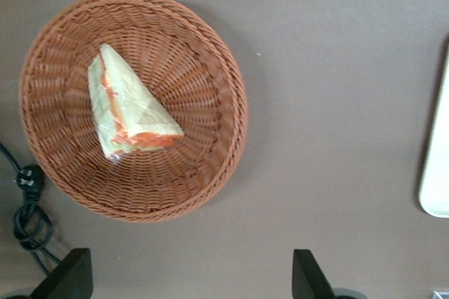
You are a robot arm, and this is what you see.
fingers -> the basket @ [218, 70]: lateral, vertical, depth? (Unit: inches) Use signs: + is right and up and forward.
(0.4, 3.9, 11.0)
Please give the three-axis offset from the jaws to the sandwich. (Unit: inches) Positive means right and up and forward.
(-3.4, 2.3, 9.2)
